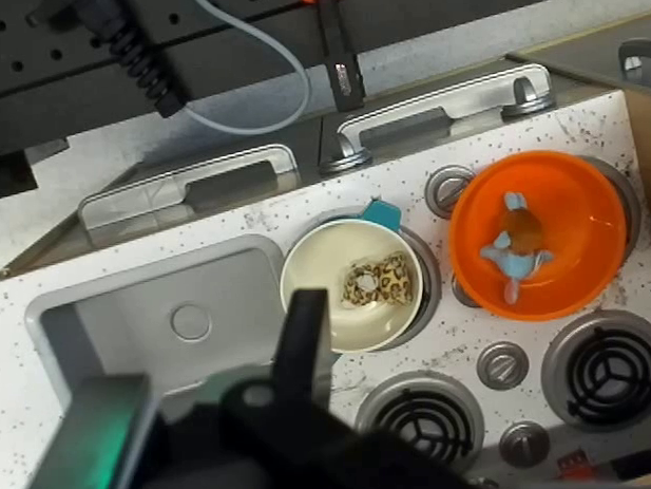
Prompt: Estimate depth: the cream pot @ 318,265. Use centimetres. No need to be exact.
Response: 73 centimetres

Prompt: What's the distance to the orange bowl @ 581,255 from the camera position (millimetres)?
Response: 675 millimetres

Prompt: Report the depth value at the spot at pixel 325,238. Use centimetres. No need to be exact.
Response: 72 centimetres

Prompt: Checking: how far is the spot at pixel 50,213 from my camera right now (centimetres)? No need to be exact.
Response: 135 centimetres

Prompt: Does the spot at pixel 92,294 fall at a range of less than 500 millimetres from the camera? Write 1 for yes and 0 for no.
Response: 0

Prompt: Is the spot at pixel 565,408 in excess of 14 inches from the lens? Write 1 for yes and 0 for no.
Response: 1

